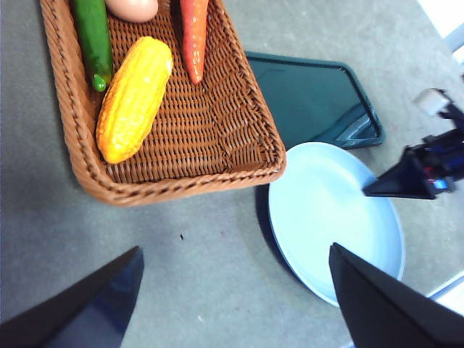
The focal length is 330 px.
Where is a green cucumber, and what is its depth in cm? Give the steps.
Pixel: (93, 36)
Edges: (80, 46), (110, 41)
Span in the image = sqrt((110 - 80)**2 + (46 - 41)**2) = 30 px
Actual span ~ 2.8 cm
Depth = focal length * actual span / span in the image = 330 * 2.8 / 30 = 30.8 cm
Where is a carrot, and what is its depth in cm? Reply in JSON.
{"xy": [194, 36], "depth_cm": 37.2}
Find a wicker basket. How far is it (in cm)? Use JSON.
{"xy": [181, 188], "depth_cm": 26.1}
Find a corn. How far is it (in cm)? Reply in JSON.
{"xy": [134, 98], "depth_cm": 28.7}
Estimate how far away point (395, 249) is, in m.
0.416
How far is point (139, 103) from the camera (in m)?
0.289
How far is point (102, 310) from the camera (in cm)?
9.3
